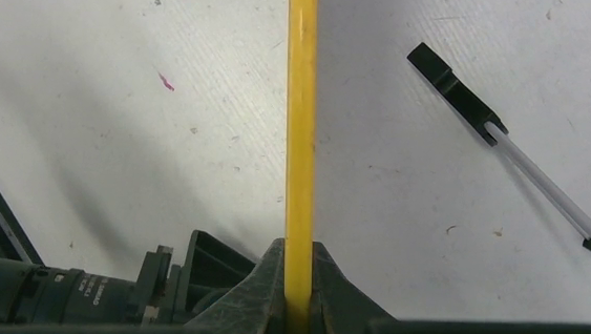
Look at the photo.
Query: How far off is pixel (80,86) from whoever took this picture?
Result: Approximately 36.2 centimetres.
Query: How far off is pixel (106,8) from whoever took this picture?
Result: Approximately 34.6 centimetres.
Query: How far off is pixel (454,76) from whoever took this picture?
Result: Approximately 26.0 centimetres.
Query: How far off is pixel (239,142) from whoever took this picture?
Result: Approximately 32.8 centimetres.
Query: How far off is pixel (365,312) from whoever took this picture?
Result: Approximately 8.6 centimetres.
Query: How far off is pixel (5,22) from whoever took this picture?
Result: Approximately 37.5 centimetres.
